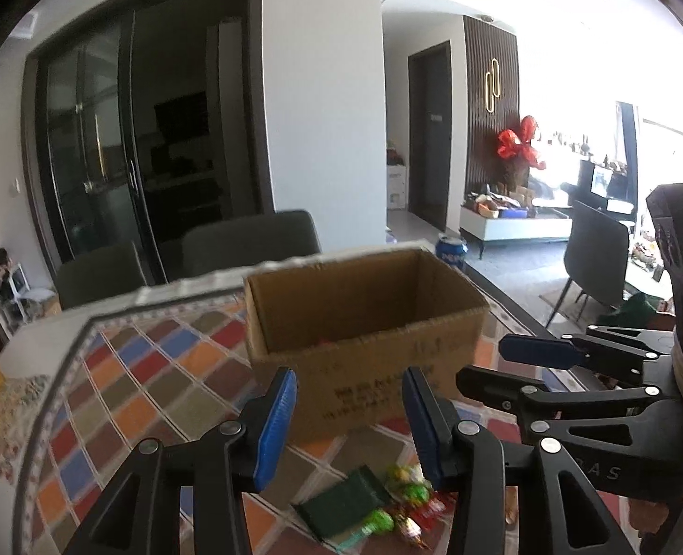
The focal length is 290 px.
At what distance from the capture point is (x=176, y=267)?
2377 millimetres

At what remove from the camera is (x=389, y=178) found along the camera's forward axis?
11.411 feet

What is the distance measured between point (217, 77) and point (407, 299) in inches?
61.51

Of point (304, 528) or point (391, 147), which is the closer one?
point (304, 528)

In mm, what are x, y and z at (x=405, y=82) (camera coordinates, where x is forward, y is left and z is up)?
(2867, -753, 2392)

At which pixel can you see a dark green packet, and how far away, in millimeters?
(341, 502), 214 millimeters

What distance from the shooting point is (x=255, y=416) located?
0.082 metres

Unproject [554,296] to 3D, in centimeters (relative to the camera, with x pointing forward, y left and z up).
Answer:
(176.4, -163.2, -10.9)

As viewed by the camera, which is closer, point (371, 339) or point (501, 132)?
point (371, 339)

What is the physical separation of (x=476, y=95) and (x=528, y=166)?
0.834m

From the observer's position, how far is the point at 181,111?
2528 millimetres

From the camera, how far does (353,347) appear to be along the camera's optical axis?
22.2cm

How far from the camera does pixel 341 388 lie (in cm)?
24.5

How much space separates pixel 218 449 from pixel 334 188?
144.5 centimetres

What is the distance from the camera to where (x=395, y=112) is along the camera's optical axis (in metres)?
3.347

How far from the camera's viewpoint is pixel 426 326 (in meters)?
0.233

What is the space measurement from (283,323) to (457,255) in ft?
1.093

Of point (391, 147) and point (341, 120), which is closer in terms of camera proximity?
point (341, 120)
